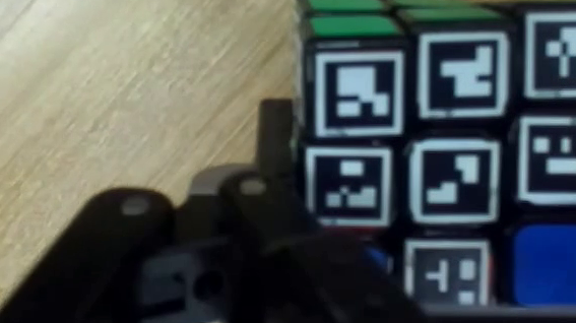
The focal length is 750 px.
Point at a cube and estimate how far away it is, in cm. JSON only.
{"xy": [464, 33], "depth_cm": 13.3}
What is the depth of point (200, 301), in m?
0.118
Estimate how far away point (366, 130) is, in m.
0.133
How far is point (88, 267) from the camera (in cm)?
10.0
